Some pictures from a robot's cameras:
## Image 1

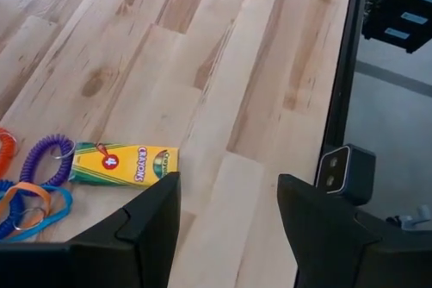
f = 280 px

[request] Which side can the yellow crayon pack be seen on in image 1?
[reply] Left.
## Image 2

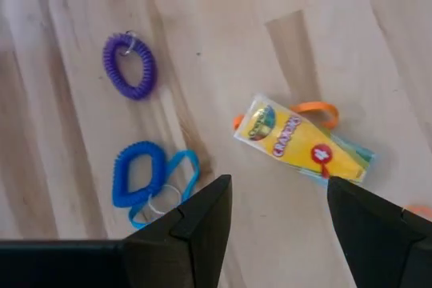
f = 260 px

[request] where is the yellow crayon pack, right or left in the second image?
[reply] Right.
